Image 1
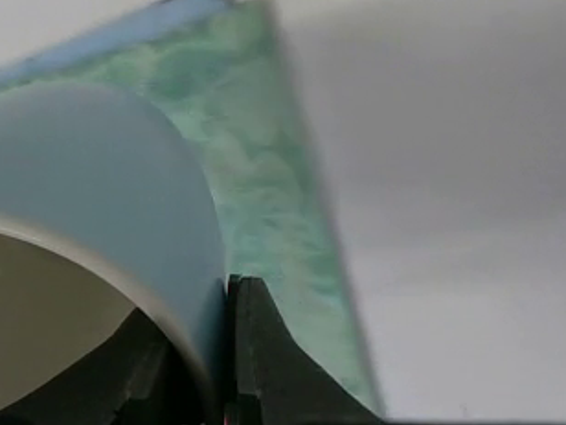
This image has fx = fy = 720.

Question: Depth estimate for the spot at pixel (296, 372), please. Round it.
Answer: 4 in.

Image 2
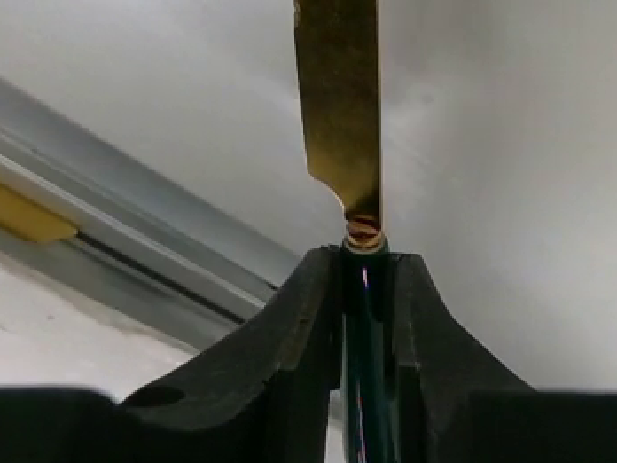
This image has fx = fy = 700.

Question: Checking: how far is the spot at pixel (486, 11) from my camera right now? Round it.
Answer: 6 in.

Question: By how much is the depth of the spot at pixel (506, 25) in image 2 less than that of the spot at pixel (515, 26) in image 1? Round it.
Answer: 5 in.

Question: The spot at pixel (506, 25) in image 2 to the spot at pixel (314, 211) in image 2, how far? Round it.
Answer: 3 in.

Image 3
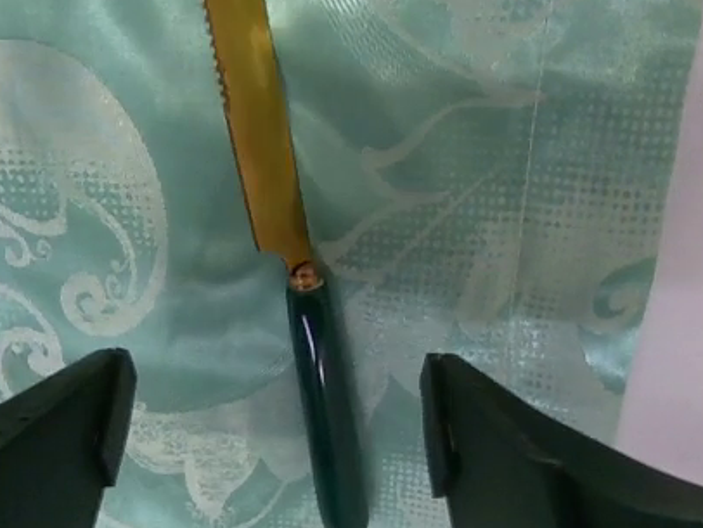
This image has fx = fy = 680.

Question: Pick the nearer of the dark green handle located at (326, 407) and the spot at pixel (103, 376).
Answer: The spot at pixel (103, 376).

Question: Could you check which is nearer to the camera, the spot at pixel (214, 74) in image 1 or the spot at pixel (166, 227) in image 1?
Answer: The spot at pixel (166, 227) in image 1.

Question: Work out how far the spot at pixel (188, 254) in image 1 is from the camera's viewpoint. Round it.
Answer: 5 in.

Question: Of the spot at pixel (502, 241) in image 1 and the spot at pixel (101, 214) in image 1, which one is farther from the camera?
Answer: The spot at pixel (502, 241) in image 1.

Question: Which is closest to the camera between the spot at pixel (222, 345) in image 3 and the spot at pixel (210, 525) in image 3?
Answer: The spot at pixel (222, 345) in image 3.

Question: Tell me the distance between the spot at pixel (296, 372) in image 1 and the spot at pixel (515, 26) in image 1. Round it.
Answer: 9 in.

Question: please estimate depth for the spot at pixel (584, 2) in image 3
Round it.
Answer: 5 in.

